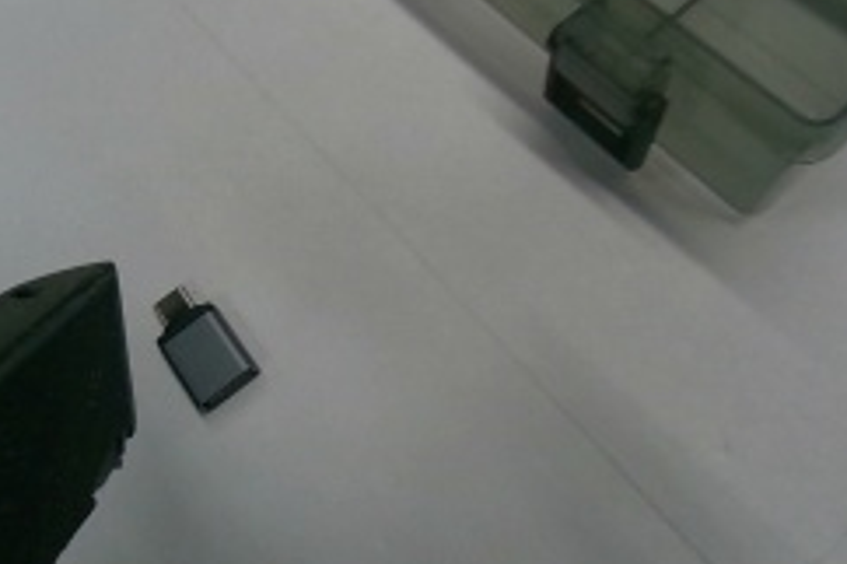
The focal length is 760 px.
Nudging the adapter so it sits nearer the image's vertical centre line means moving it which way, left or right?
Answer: Right.
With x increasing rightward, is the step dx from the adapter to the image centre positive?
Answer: Yes.
